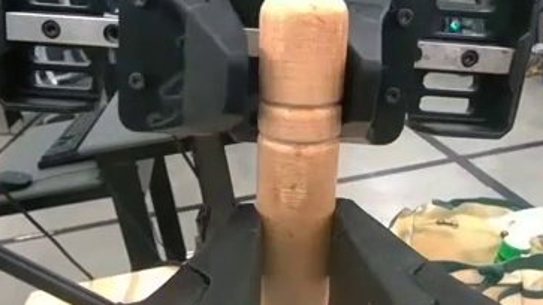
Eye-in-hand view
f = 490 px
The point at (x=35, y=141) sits 143.2cm from the camera.
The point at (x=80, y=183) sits 110.9cm from the camera.
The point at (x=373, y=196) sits 278.2cm from the camera.
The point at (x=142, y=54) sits 14.2cm from the camera.
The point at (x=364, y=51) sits 9.3cm from the camera.
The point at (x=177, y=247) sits 143.7cm from the camera.
